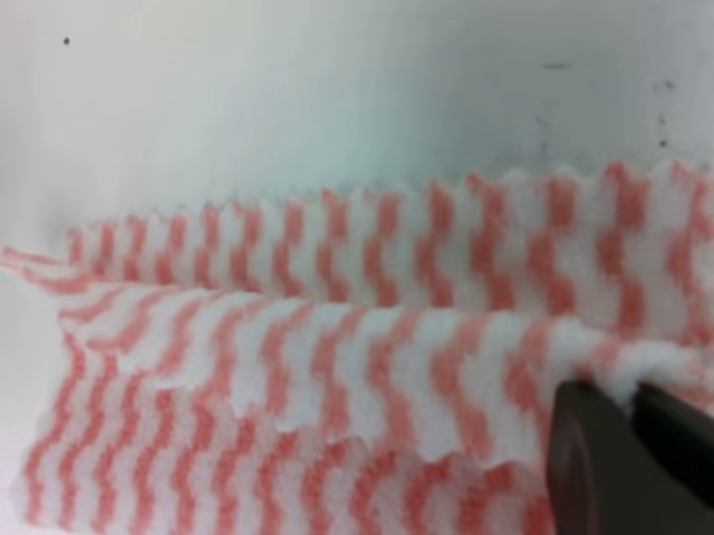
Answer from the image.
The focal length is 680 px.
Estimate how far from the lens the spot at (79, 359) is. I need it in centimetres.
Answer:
Along the camera's viewing axis, the spot at (79, 359) is 19.4 centimetres out.
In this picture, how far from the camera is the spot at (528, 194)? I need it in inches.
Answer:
In camera coordinates, the spot at (528, 194) has a depth of 5.8 inches.
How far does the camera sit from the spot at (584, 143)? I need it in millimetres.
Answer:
From where the picture was taken, the spot at (584, 143) is about 164 millimetres away.
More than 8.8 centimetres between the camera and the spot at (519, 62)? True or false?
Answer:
True
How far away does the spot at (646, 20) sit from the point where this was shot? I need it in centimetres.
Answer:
Looking through the camera, the spot at (646, 20) is about 16.2 centimetres away.
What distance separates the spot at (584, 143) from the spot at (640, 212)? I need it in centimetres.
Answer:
The 3D distance between the spot at (584, 143) and the spot at (640, 212) comes to 3.2 centimetres.
